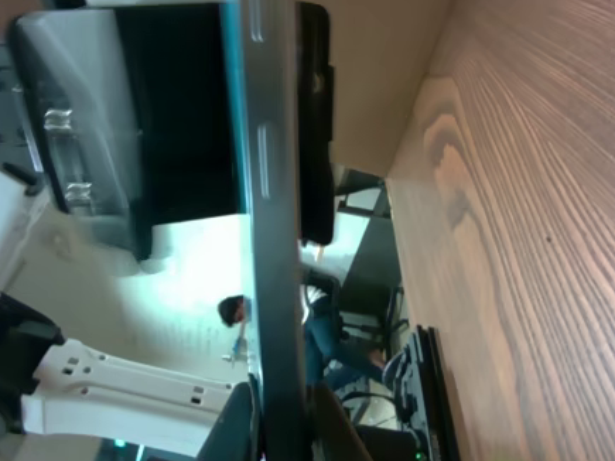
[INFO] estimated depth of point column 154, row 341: 3.628 meters
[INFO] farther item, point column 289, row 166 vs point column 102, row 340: point column 102, row 340
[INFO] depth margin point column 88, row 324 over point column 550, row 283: 3.237 meters
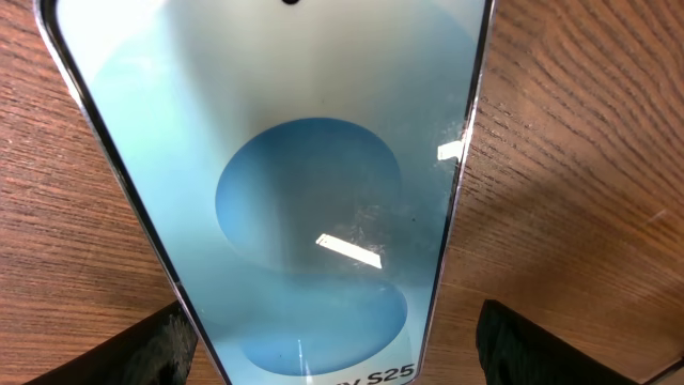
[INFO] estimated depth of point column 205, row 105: 0.065 meters
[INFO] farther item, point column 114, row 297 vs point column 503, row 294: point column 503, row 294
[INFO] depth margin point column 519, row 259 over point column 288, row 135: 0.053 meters
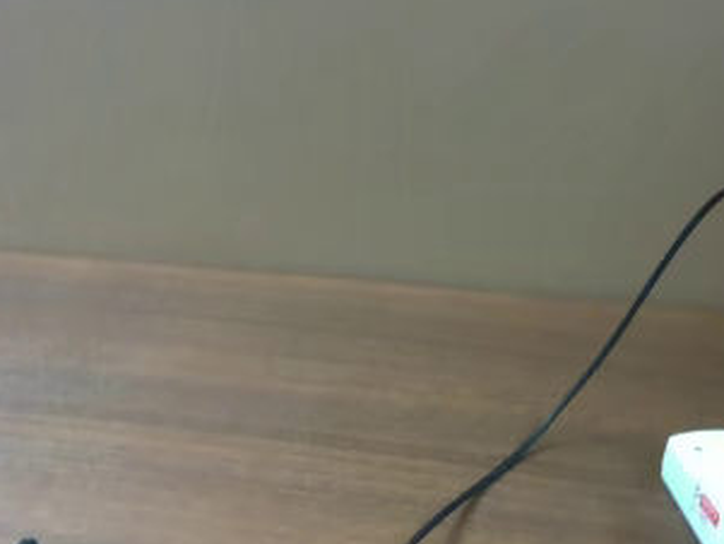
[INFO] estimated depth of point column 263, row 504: 0.389 meters
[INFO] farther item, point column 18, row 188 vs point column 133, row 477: point column 18, row 188
